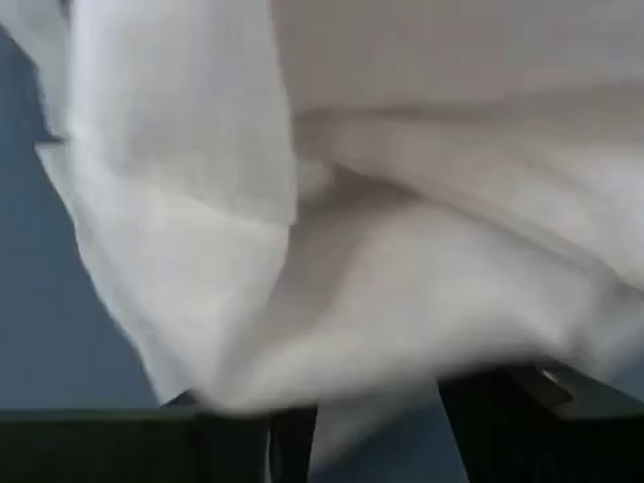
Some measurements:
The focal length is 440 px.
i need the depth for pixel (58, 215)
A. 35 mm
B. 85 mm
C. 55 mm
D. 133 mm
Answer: D. 133 mm
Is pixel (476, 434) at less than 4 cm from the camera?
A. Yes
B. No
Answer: B. No
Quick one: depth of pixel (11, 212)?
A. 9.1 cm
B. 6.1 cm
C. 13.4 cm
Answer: C. 13.4 cm
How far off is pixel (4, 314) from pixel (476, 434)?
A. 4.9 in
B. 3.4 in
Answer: A. 4.9 in
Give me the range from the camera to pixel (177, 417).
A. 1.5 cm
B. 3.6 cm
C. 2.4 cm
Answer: B. 3.6 cm
